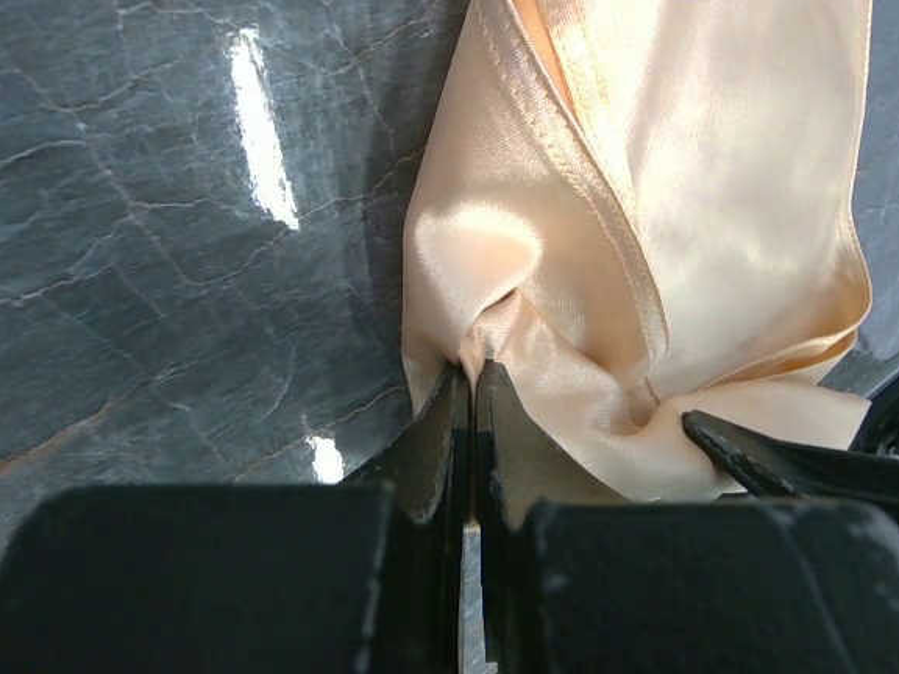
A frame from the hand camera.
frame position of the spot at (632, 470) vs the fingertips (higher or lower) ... lower
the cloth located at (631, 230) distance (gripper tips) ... 0.054 m
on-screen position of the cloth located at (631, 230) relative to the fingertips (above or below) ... above
